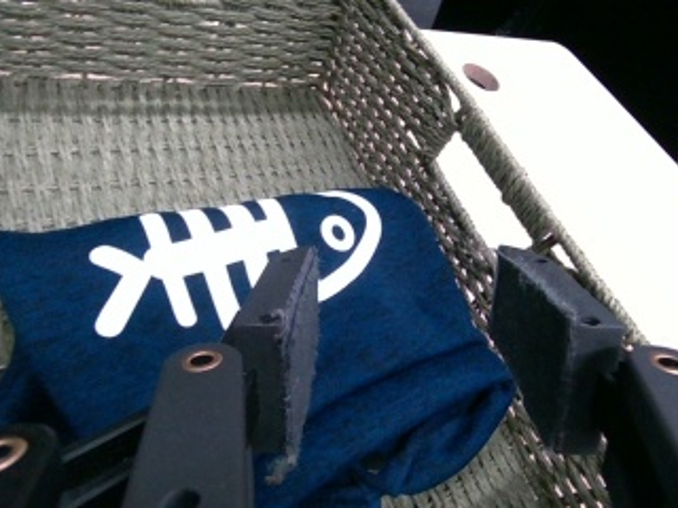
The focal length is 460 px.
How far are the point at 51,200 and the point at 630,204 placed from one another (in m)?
0.528

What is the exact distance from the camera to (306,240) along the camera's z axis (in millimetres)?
240

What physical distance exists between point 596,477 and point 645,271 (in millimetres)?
281

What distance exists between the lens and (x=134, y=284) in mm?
195

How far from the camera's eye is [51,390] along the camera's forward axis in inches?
6.56

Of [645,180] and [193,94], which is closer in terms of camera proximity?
[193,94]

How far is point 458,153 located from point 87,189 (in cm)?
30.2

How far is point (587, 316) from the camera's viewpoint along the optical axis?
0.071 m

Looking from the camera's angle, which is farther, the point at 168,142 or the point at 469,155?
the point at 469,155

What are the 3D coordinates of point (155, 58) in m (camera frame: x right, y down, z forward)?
(-0.126, -0.135, 0.324)

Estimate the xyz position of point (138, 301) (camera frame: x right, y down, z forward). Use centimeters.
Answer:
(-8.1, 1.9, 19.2)

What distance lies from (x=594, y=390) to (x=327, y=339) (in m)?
0.151

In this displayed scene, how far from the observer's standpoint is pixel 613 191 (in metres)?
0.487

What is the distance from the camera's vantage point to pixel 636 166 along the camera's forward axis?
54.0 centimetres

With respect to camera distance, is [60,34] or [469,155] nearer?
[60,34]

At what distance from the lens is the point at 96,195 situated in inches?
10.76

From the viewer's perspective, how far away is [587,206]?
45.1 cm

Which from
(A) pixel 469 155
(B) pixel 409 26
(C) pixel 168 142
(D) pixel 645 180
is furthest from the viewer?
(D) pixel 645 180

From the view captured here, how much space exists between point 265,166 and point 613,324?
286mm

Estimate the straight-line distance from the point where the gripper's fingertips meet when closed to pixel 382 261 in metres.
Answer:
0.139

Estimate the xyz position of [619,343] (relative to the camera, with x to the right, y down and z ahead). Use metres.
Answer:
(0.044, 0.014, 0.068)

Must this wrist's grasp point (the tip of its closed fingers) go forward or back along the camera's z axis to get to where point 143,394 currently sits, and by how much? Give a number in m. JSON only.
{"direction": "forward", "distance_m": 0.062}

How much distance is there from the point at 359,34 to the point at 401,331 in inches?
8.52

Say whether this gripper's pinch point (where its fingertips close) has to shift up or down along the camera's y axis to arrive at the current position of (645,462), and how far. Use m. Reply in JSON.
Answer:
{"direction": "down", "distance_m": 0.019}

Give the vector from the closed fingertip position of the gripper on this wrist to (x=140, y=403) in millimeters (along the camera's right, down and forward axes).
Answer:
(-89, 48, 61)

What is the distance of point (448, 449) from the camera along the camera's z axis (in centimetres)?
21.7

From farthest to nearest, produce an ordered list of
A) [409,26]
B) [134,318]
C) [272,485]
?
1. [409,26]
2. [134,318]
3. [272,485]
